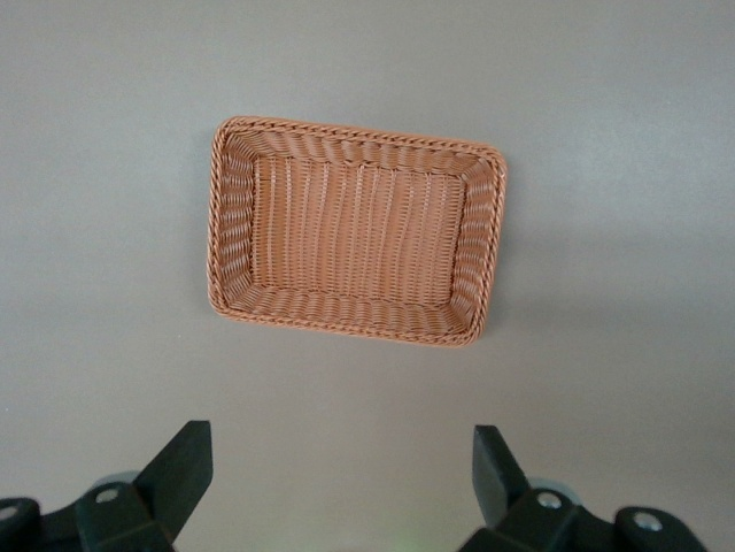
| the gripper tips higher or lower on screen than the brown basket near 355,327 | lower |
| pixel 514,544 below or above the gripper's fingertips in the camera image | below |
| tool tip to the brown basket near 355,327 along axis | 386 mm |
